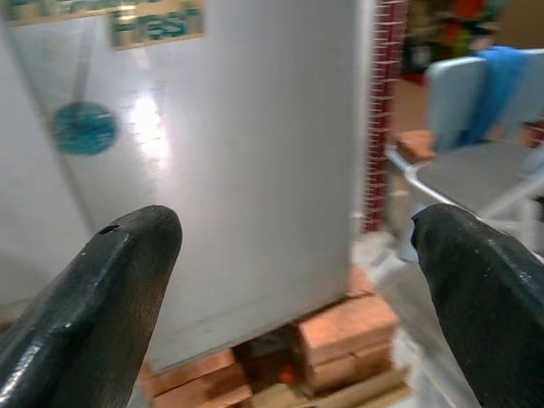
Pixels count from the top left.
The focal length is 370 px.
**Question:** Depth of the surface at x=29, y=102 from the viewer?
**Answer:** 39.9 centimeters.

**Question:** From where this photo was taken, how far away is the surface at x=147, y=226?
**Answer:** 8.4 centimeters.

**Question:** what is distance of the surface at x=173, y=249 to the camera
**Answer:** 10.1 centimeters.

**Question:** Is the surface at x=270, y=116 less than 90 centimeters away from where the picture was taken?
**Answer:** Yes.

